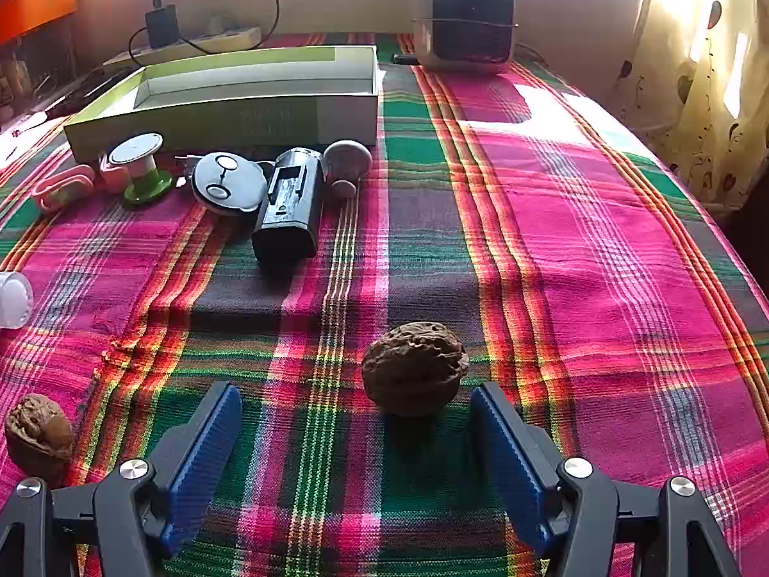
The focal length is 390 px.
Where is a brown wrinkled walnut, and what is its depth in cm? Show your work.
Location: (413, 369)
Edges: (373, 401), (457, 339)
Apparent span = sqrt((457 - 373)^2 + (401 - 339)^2) = 104 px
True span ≈ 3.0 cm
Depth = focal length * true span / apparent span = 390 * 3.0 / 104 = 11.2 cm
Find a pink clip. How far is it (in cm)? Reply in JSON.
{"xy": [71, 184], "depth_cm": 20.3}
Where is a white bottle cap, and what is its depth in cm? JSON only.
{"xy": [18, 294], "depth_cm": 14.0}
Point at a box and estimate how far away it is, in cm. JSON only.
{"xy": [284, 97], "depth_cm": 22.3}
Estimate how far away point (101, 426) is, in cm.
11.4
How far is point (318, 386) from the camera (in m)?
0.129
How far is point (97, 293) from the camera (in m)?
0.157
